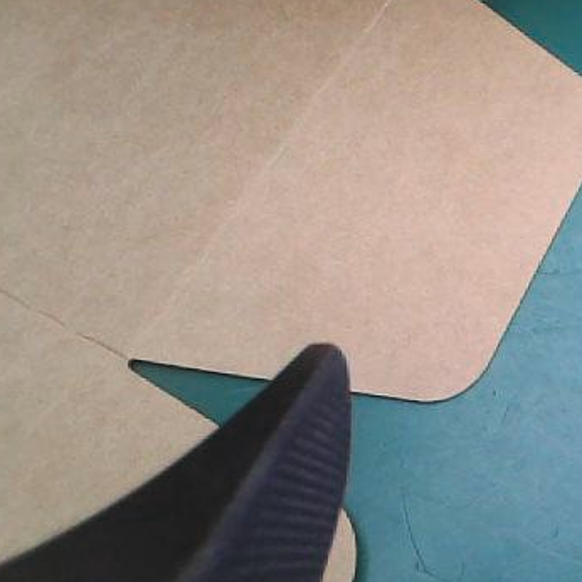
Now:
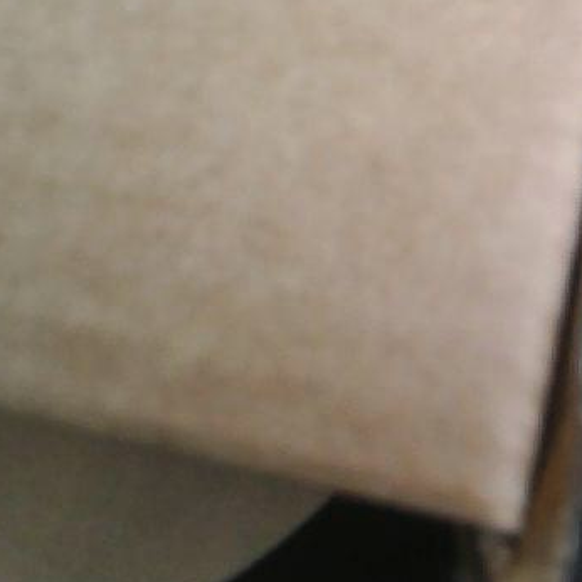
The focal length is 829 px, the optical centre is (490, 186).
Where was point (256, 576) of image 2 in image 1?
on the gripper
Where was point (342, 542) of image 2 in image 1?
on the gripper
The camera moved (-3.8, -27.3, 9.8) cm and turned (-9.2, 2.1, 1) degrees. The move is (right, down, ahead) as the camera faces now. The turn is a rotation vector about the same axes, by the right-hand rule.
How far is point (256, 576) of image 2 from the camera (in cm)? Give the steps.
In image 1: it moves with the camera, so can't triangulate
Depth by eye ≈ 6.5 cm
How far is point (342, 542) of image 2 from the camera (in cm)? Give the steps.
In image 1: it moves with the camera, so can't triangulate
Depth by eye ≈ 7.2 cm
